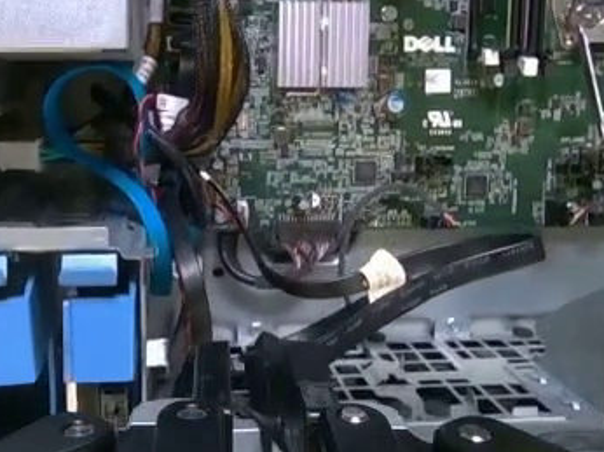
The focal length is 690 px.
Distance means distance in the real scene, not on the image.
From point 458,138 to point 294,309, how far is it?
0.12 metres

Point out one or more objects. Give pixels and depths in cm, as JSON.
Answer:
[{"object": "disk", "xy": [20, 323], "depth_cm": 19.6}]

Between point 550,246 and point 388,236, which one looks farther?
point 550,246

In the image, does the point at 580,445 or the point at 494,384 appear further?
the point at 494,384

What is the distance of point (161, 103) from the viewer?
0.942ft

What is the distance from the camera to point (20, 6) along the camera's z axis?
0.17 metres

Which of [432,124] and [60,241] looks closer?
[60,241]

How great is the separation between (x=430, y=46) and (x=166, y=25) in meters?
0.13

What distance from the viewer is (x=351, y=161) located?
347 mm

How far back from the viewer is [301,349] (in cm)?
16.2

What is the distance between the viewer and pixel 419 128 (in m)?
0.35

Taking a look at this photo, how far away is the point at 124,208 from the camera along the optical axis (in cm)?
24.2

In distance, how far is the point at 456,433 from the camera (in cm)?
12.0

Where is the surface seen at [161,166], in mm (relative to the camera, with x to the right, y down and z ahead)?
(-54, -23, 259)

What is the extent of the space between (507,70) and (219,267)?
169 mm

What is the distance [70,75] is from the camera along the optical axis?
23.7 centimetres

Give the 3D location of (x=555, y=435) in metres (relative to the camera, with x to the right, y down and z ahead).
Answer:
(0.089, 0.074, 0.269)

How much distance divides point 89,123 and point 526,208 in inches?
9.05
